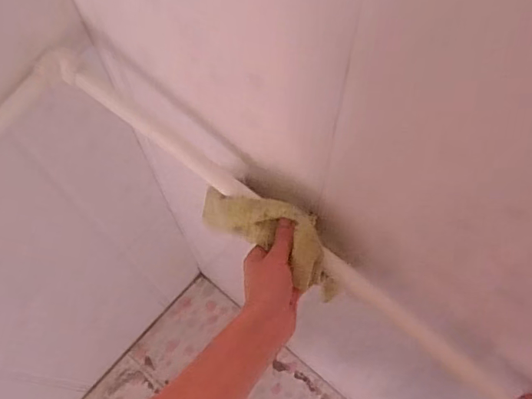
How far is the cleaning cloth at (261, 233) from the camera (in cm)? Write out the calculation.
Opposite edges: (205, 195), (337, 290)
Real size ≈ 16.0 cm
Size in the image = sqrt((337 - 205)^2 + (290 - 195)^2) = 163 px
Focal length ≈ 480 px
Distance = focal length * real size / size in the image = 480 * 16.0 / 163 = 47.1 cm
